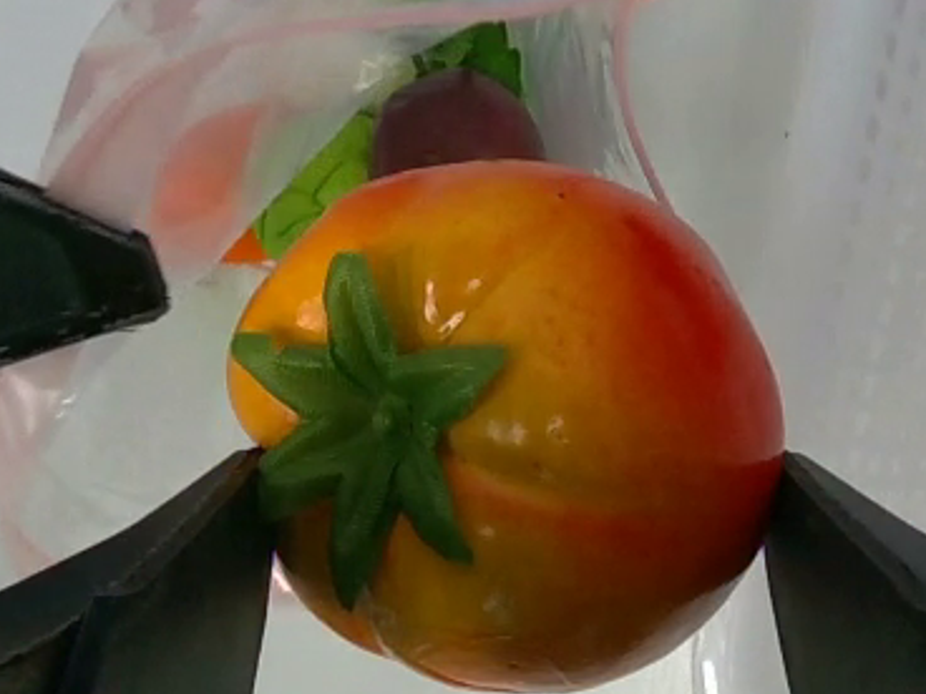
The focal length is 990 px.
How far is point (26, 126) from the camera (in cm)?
56.5
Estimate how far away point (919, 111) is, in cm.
31.8
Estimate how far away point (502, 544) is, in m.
0.113
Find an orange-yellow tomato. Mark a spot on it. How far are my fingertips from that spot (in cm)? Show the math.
Where the fingertips would meet: pixel (521, 478), depth ≈ 14.9 cm
Orange-yellow tomato: pixel (615, 463), depth ≈ 11.3 cm
Ahead = object depth - fingertip depth = 11.3 - 14.9 = -3.6 cm
Right of the fingertips ≈ 1.1 cm
Down from the fingertips ≈ -0.6 cm
Straight-line distance = sqrt(ahead^2 + right^2 + down^2) = sqrt((-3.6)^2 + 1.1^2 + (-0.6)^2) = 3.8 cm
